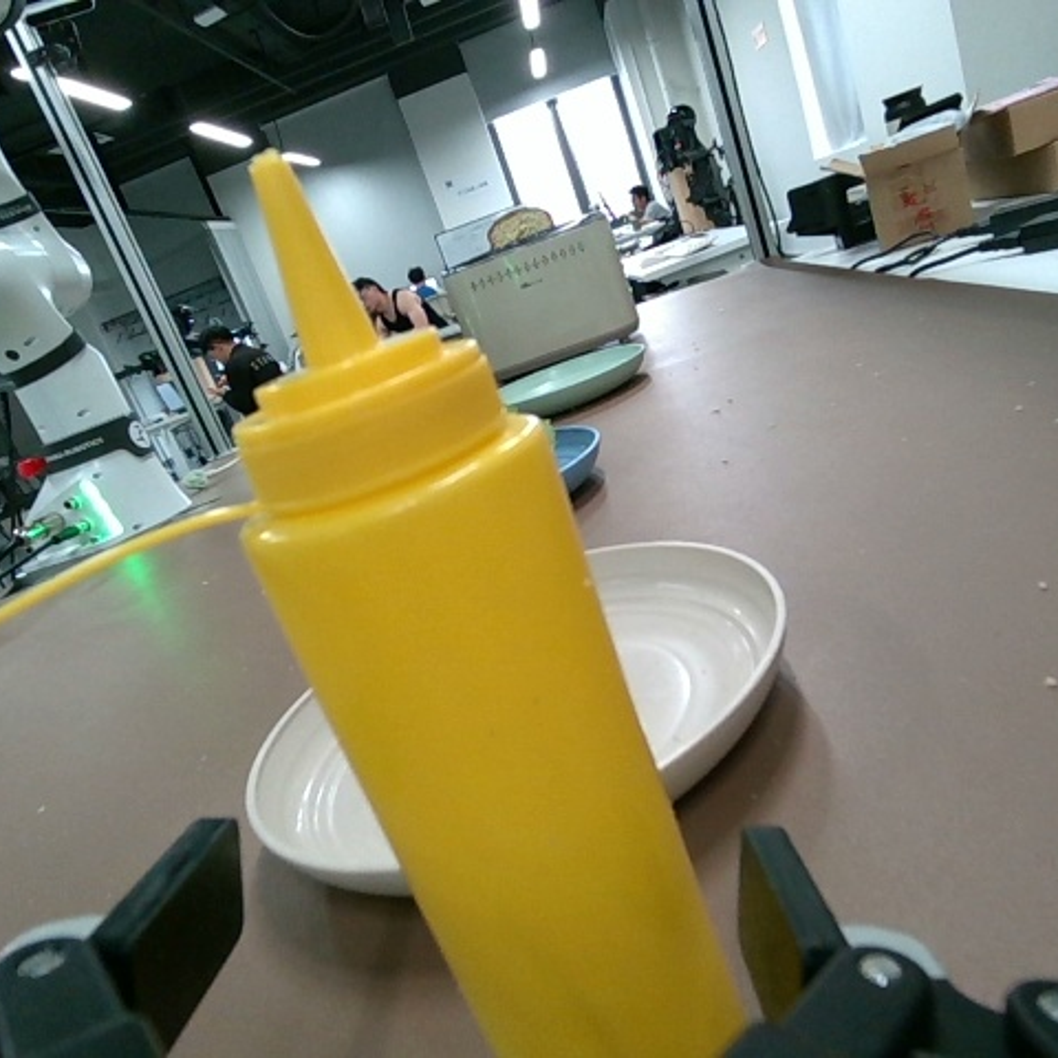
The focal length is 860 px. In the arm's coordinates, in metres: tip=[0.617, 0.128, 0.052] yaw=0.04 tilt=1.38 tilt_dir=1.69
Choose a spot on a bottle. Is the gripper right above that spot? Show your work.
Bottle: pixel (413, 549)
Where the gripper would land: (596, 1051)
Offset right in the picture ≈ 0.017 m, after correcting for the viewing angle (in raw pixels, the point is left of the landing spot)
Offset up in the picture ≈ -0.034 m, after correcting for the viewing angle (in raw pixels, the point is above the landing spot)
Picture right, in the arm's axes = (cos(yaw), sin(yaw)) = (cos(0.04), sin(0.04)) = (0.999, 0.040)
Picture up, in the arm's axes = (-sin(yaw), cos(yaw)) = (-0.040, 0.999)
Move = offset right * picture right + offset up * picture up = 0.017 * (0.999, 0.040) + (-0.034) * (-0.040, 0.999) = (0.018, -0.033) m
New position = tip + move = (0.617, 0.128) + (0.018, -0.033) = (0.635, 0.095) m
Distance to move = sqrt(0.018^2 + (-0.033)^2) = 0.038 m
Lined up (within 0.02 m)? 0.038 >= 0.02, so no
